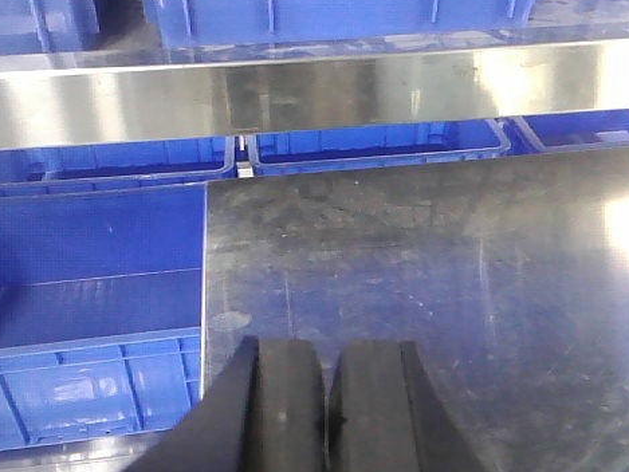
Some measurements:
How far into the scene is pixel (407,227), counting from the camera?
Depth: 48 centimeters.
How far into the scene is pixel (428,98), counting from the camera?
Depth: 51 centimeters.
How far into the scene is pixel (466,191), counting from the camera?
Depth: 52 centimeters.
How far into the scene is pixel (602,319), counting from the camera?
Depth: 40 centimeters.
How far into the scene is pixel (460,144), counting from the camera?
Depth: 114 centimeters.
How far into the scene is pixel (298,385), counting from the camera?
Depth: 10 centimeters.
